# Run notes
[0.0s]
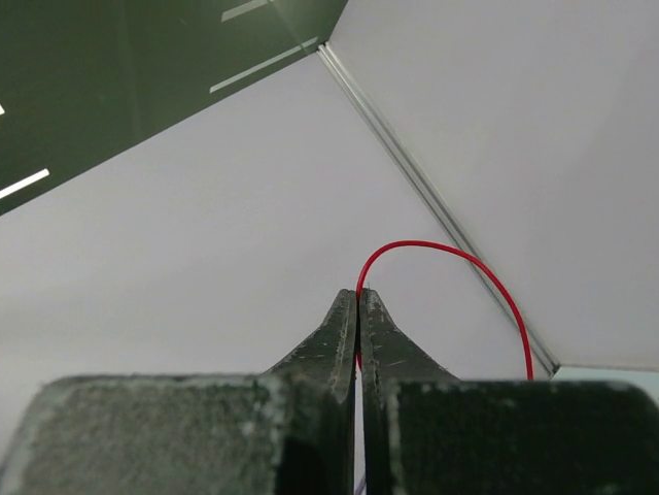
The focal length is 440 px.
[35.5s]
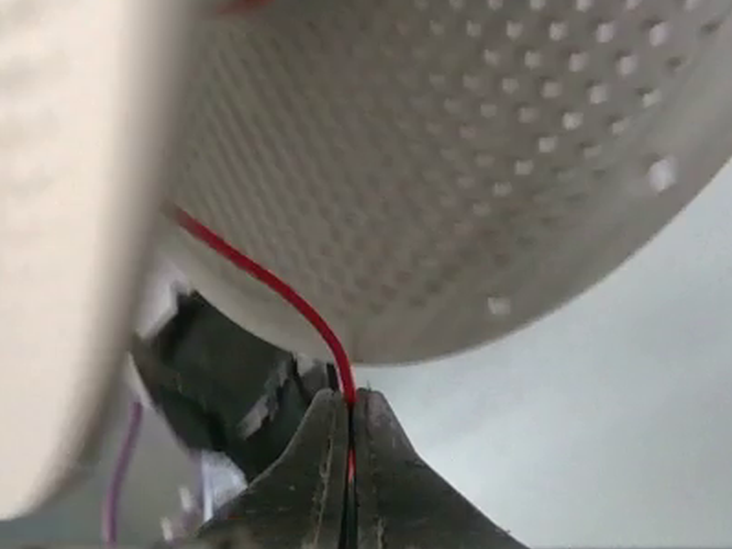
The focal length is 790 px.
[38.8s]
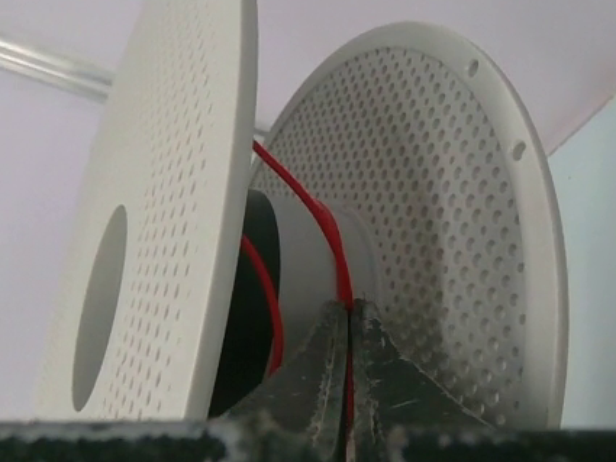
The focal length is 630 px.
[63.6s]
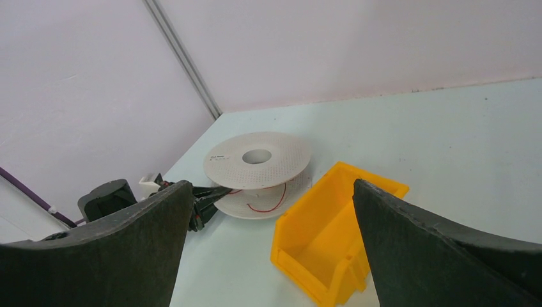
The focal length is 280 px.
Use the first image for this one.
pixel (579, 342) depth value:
925 mm.
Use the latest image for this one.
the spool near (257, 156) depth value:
536 mm.
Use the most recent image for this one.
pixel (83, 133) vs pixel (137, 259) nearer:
Pixel (137, 259).
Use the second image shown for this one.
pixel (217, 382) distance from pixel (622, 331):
249 mm.
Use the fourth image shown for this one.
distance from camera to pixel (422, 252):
81 mm.
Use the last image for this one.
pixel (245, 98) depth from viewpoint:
933 mm.
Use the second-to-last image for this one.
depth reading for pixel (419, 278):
147 mm.
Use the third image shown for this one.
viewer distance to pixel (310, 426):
77 mm.
